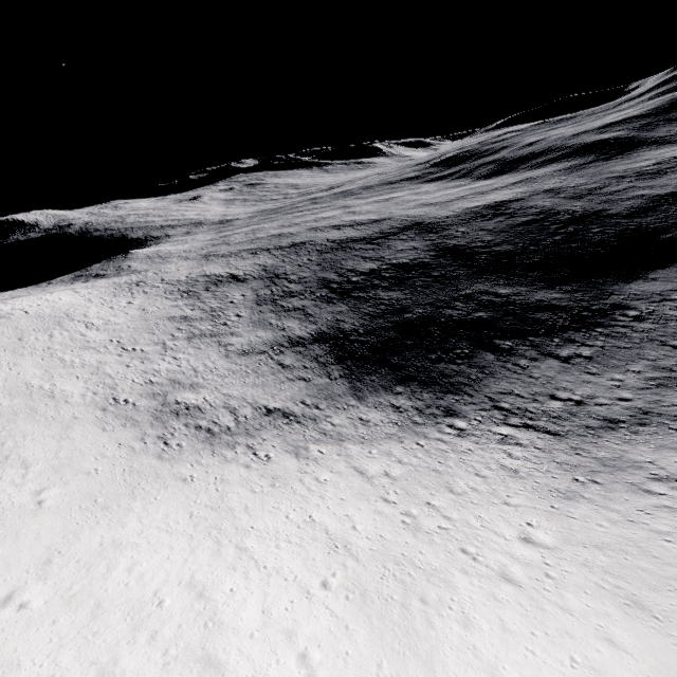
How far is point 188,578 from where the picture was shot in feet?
56.3

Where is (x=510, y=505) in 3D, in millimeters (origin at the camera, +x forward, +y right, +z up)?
(20891, 10609, -10282)

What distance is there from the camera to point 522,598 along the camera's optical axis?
48.4 feet

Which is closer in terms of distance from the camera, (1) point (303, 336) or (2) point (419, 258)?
(1) point (303, 336)

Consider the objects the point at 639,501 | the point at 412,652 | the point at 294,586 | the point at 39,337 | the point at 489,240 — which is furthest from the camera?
the point at 489,240

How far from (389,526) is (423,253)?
52.0 metres

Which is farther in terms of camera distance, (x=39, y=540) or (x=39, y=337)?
(x=39, y=337)

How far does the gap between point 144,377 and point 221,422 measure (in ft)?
40.2

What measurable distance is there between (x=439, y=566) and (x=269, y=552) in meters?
9.09

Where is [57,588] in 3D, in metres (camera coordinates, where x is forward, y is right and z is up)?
(16.53, -13.72, -12.22)

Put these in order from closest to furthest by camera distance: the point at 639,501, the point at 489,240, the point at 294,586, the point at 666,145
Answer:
the point at 294,586
the point at 639,501
the point at 489,240
the point at 666,145

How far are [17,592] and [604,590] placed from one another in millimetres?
27063

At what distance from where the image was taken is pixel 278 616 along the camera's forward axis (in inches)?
578

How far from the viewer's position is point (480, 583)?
15.7m

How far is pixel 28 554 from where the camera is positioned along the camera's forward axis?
1847 cm

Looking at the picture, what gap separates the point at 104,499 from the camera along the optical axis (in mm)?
23219

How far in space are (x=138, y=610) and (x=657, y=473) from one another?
29.2 m

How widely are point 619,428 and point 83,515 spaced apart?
37.2 meters

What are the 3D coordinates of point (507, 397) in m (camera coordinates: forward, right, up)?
(31.12, 15.51, -5.40)

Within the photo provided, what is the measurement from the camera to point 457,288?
49.7 meters

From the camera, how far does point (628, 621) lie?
43.8ft

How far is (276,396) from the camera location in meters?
36.6

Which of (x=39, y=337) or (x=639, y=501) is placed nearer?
(x=639, y=501)
